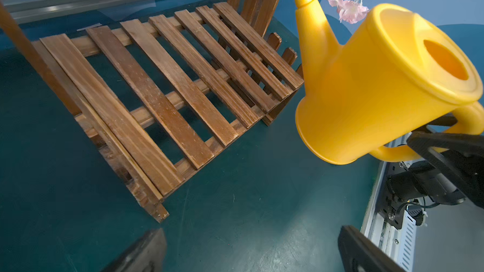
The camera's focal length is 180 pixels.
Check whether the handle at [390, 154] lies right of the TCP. Yes.
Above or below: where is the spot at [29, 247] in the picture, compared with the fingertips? The spot at [29, 247] appears below the fingertips in the picture.
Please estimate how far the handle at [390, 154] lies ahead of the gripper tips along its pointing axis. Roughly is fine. Looking down the gripper's axis, the fingertips are behind the handle at [390, 154] by 0.10 meters.
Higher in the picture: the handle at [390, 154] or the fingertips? The handle at [390, 154] is higher in the picture.
